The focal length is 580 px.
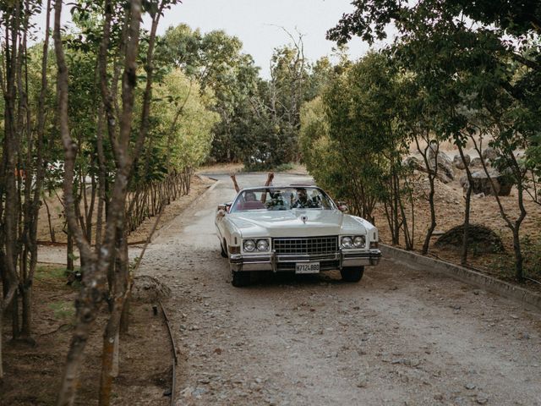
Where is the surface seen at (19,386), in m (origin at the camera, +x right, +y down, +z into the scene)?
(-2.11, 1.55, 4.86)

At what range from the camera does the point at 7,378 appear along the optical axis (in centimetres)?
503

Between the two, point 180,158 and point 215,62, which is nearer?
point 180,158

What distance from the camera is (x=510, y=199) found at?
794 inches

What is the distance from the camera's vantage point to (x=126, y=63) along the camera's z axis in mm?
3084

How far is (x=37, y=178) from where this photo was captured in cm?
566

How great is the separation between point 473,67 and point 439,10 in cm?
121

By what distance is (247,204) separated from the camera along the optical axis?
10.3m

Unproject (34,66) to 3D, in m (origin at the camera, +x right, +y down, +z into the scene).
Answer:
(-10.13, -5.85, 24.77)

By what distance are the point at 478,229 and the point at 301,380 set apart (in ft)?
28.1

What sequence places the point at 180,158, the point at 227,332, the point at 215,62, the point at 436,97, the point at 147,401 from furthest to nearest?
the point at 215,62 → the point at 180,158 → the point at 436,97 → the point at 227,332 → the point at 147,401

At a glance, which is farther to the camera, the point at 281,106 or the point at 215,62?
the point at 281,106

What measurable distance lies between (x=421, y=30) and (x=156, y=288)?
5501mm

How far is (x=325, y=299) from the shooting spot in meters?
8.34

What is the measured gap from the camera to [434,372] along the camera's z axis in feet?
17.5

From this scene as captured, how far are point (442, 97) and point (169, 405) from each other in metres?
6.35

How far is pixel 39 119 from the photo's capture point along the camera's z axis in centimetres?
546

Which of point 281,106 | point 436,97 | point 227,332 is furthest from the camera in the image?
point 281,106

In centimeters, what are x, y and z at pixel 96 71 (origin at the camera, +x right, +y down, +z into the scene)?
(-188, -142, 624)

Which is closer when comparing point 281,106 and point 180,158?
point 180,158

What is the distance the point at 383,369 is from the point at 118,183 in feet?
11.5

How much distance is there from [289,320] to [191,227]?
1174 centimetres

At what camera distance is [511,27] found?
749 centimetres
